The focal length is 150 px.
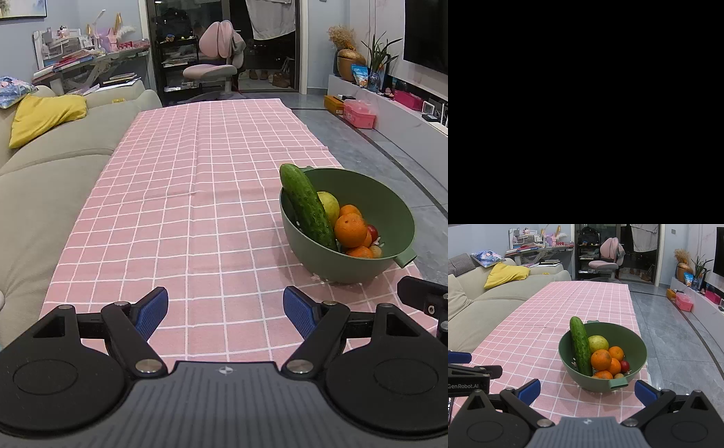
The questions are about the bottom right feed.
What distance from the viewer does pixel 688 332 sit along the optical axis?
1.249 metres

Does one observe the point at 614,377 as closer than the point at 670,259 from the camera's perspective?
Yes

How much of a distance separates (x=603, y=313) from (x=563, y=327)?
0.194m

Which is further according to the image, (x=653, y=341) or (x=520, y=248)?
(x=520, y=248)

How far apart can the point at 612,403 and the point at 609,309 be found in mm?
452

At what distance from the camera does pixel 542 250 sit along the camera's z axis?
168.6 cm

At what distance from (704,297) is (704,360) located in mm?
1033

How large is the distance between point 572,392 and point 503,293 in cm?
96.9

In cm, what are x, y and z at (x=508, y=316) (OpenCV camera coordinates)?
(-36.8, -9.8, 62.5)

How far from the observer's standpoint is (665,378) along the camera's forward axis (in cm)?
81.7

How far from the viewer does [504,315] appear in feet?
2.200

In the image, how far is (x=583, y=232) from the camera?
225.2 cm

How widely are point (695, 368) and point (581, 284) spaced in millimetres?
1043

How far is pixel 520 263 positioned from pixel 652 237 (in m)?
2.780

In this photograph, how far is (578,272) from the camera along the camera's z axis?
8.796 feet

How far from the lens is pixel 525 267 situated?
4.657ft

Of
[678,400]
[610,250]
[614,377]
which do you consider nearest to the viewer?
[678,400]

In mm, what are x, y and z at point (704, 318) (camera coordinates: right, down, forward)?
(1433, -239, 1346)

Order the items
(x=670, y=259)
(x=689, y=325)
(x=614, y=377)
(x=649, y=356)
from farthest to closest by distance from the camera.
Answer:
(x=670, y=259) → (x=689, y=325) → (x=649, y=356) → (x=614, y=377)

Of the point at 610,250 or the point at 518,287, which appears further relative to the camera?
the point at 610,250

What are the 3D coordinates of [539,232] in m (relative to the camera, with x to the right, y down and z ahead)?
(-0.942, -2.106, 2.283)

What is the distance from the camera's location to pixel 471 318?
63.3 cm

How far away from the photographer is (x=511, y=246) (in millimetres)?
1662
